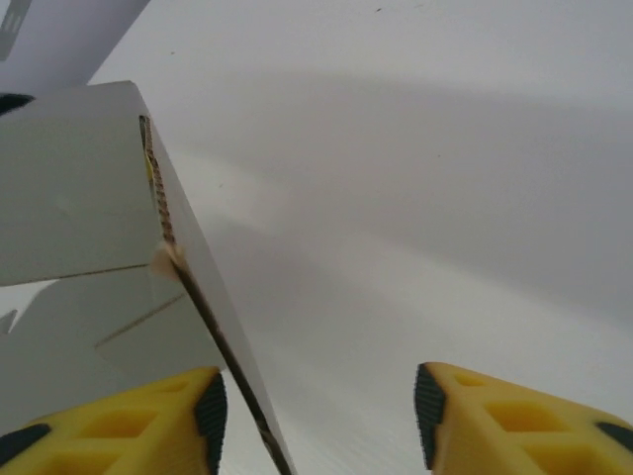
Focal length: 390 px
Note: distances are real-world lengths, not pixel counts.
The estimated distance from the spot at pixel <248, 26> to the spot at pixel <197, 60> is 8.1 cm.
From where the picture was taken, the spot at pixel <472, 18> is about 35.5 cm away.
A straight line from the spot at pixel <472, 18> to the spot at pixel <140, 388> would be 40.4 cm long.
